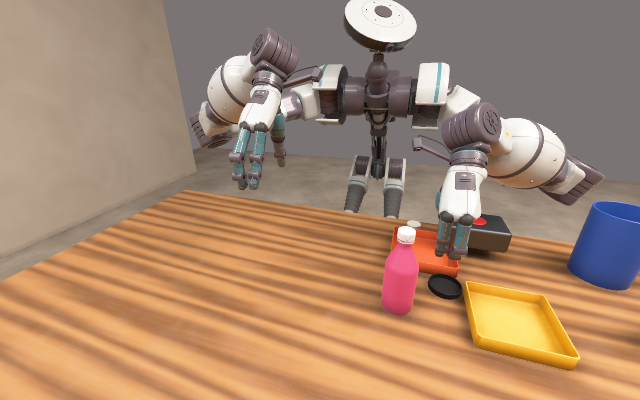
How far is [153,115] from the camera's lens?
2.933m

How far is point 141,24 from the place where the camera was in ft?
8.812

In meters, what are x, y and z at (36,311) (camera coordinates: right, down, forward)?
(-0.554, 0.218, 0.535)

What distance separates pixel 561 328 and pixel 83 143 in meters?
3.141

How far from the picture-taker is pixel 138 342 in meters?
0.471

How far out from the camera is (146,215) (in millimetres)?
900

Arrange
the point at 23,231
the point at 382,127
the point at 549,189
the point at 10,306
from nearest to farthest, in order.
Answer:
the point at 10,306 → the point at 549,189 → the point at 382,127 → the point at 23,231

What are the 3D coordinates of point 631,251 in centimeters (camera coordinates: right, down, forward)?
(61.2, 10.1, 53.8)

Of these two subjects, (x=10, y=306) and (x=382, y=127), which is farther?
(x=382, y=127)

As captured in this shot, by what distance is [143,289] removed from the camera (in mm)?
588

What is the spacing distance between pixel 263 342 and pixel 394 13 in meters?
1.009

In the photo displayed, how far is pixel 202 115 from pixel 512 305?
2.983 feet

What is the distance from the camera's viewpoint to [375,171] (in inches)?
56.71

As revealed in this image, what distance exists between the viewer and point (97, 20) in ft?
7.608

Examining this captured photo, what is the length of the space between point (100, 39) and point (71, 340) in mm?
2886

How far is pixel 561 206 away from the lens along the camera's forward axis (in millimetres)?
2642

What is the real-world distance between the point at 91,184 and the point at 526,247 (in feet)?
10.185

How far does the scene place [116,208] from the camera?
265.2 cm

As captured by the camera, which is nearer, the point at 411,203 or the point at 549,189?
the point at 549,189

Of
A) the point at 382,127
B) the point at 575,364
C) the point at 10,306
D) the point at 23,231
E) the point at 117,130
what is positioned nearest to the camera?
the point at 575,364

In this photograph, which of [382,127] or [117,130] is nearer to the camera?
[382,127]

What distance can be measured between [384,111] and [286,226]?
0.646 metres

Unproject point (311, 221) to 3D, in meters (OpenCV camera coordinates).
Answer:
(-0.027, 0.067, 0.858)
